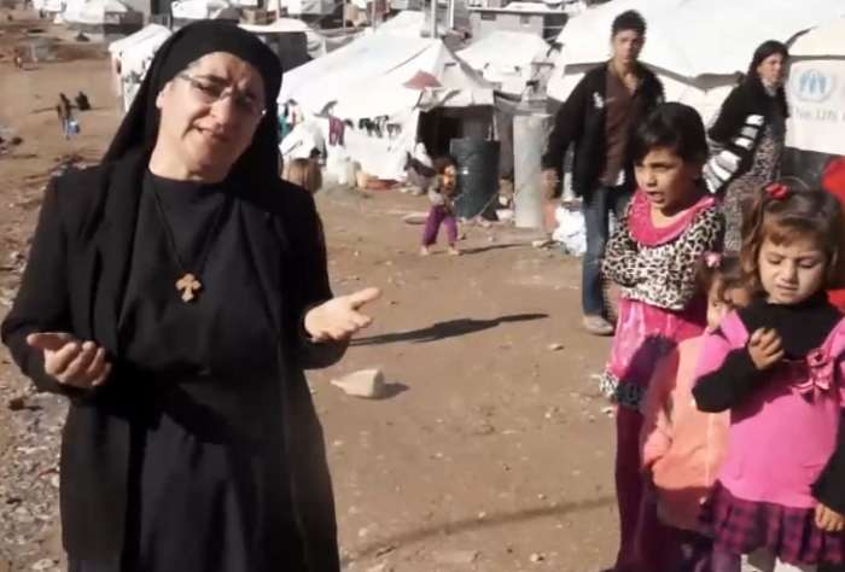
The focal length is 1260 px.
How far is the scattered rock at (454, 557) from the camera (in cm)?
471.9
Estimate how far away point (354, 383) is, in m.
6.926
